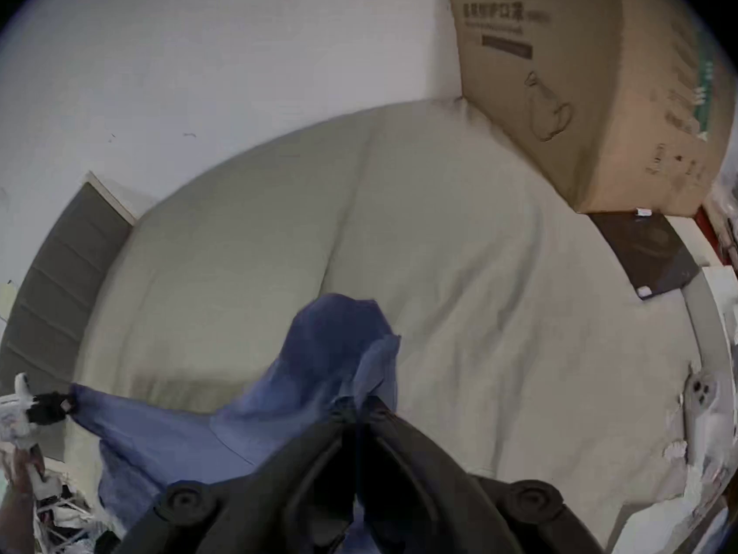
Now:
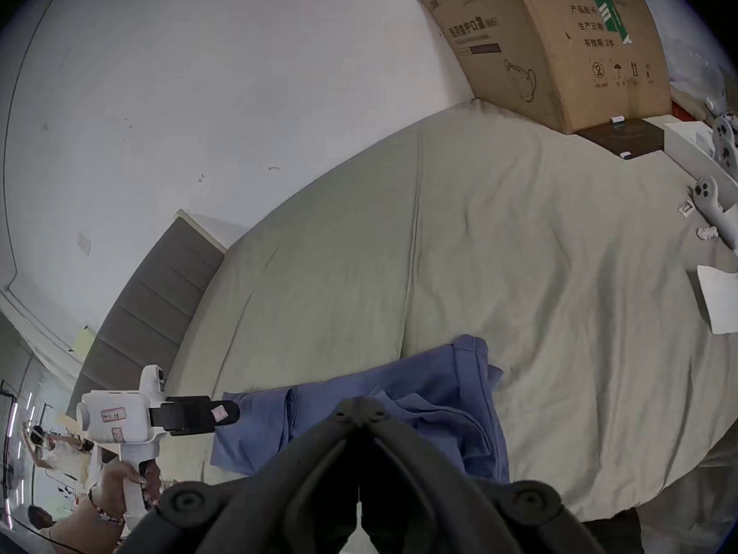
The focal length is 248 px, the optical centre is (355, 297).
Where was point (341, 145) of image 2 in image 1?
[274, 118]
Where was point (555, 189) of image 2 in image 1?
[536, 339]
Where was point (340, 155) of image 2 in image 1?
[271, 130]
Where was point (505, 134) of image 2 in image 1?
[491, 176]
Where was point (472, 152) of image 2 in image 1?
[434, 195]
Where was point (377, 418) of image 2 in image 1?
on the gripper
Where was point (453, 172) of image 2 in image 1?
[393, 227]
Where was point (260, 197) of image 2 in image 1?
[172, 167]
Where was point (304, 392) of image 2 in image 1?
hidden
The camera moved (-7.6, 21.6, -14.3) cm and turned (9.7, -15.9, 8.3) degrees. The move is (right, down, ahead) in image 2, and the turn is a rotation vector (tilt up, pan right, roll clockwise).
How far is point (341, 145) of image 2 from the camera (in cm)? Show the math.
In image 1: (274, 118)
Lens distortion: too large to triangulate
Depth ≈ 93.8 cm
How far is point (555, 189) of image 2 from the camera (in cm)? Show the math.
In image 1: (536, 339)
Lens distortion: too large to triangulate
Depth ≈ 28.8 cm
